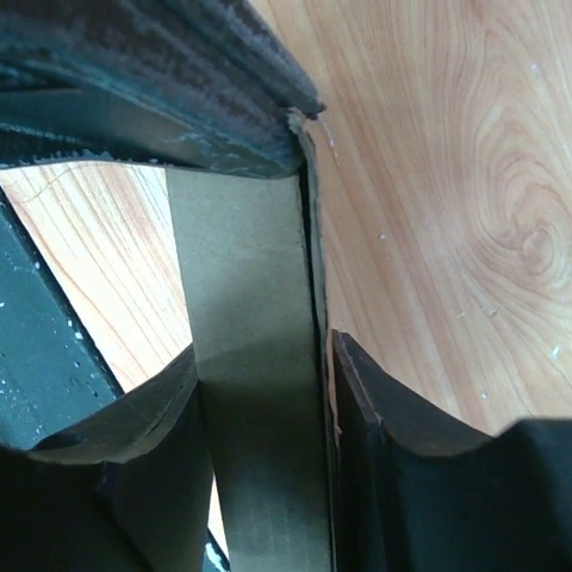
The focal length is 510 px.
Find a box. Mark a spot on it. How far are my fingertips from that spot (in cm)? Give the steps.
Where the fingertips would meet: pixel (253, 345), depth ≈ 14.9 cm
Box: pixel (248, 274), depth ≈ 9.2 cm
Forward = object depth − fingertip depth = 9.2 − 14.9 = -5.7 cm
Right of the fingertips ≈ 0.1 cm
Down from the fingertips ≈ -2.0 cm
Total distance = √(forward² + right² + down²) = √((-5.7)² + 0.1² + (-2.0)²) = 6.0 cm
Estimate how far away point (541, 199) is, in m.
0.162
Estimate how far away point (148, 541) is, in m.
0.070
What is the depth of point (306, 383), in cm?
9.9
